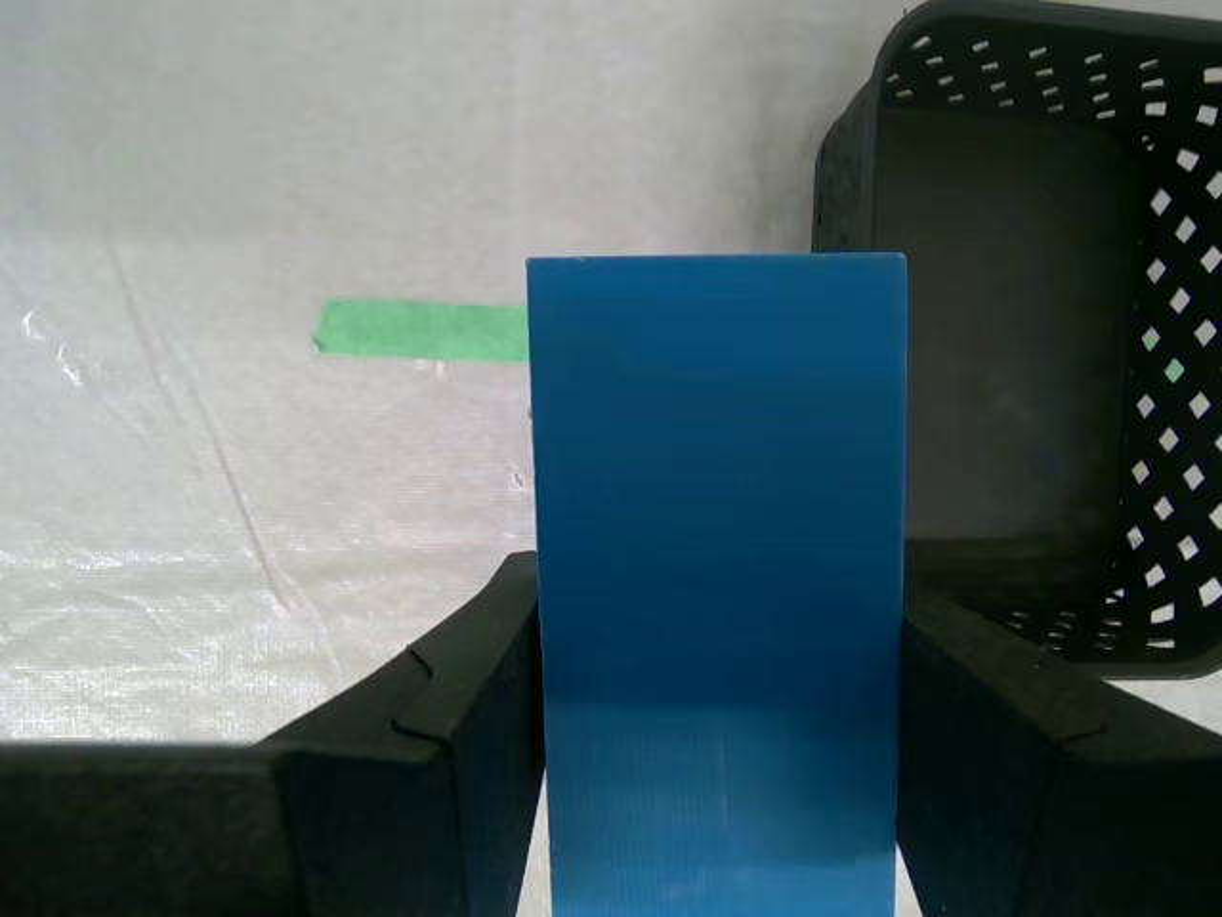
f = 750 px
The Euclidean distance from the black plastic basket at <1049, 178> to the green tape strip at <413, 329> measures two hundred thirty-four millimetres.
